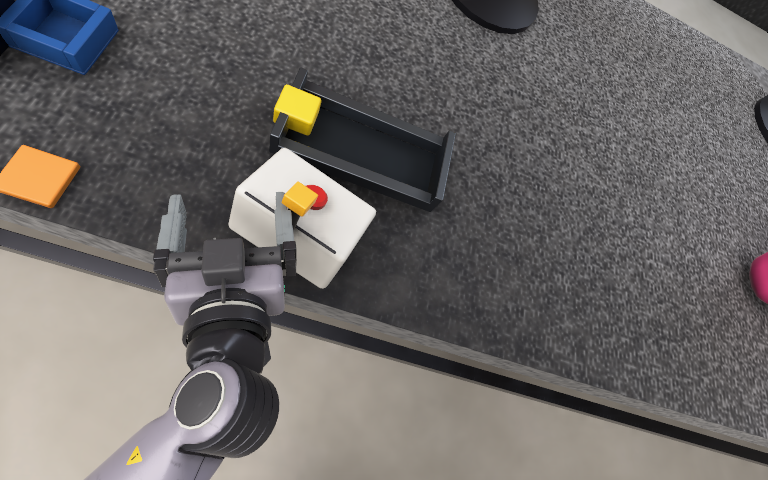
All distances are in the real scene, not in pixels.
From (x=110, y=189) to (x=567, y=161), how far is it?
0.826 m

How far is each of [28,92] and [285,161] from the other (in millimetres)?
374

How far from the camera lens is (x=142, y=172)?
54.2 centimetres

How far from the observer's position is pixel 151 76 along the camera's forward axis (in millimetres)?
594

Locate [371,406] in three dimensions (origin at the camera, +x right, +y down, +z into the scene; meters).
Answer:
(-0.042, 0.555, 1.276)

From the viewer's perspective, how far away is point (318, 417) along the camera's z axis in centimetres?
121.6

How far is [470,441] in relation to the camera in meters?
1.338

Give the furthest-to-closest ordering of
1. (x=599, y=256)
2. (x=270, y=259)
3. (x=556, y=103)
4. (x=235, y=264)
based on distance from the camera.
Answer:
(x=556, y=103) > (x=599, y=256) > (x=270, y=259) > (x=235, y=264)

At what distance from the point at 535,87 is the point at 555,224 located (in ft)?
1.107

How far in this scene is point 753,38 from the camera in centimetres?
314.2

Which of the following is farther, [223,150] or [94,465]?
[94,465]

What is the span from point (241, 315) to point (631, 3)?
140.3 centimetres

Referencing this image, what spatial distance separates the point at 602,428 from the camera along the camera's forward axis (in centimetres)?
151.4

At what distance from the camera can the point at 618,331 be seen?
27.86 inches

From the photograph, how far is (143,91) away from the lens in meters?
0.582

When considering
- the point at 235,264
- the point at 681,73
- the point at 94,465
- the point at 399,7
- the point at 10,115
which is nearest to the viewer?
the point at 235,264

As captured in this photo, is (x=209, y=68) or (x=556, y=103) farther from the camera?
(x=556, y=103)

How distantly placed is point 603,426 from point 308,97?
5.443ft

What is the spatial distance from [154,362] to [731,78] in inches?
76.13

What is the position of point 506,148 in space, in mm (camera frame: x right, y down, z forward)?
(248, -185, 776)

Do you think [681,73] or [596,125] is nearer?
[596,125]

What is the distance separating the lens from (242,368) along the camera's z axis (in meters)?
0.278

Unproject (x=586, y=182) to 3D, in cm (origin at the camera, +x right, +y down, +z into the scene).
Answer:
(43.1, -12.2, 81.5)
